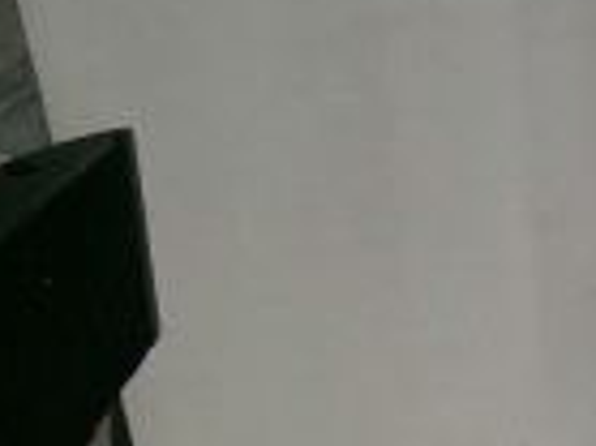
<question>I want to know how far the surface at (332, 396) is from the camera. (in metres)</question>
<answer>The surface at (332, 396) sits about 0.240 m away.</answer>
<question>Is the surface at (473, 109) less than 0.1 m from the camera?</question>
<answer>nope</answer>
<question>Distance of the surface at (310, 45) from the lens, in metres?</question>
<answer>I'd say 0.210 m.</answer>
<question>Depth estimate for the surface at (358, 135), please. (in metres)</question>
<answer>Around 0.214 m.</answer>
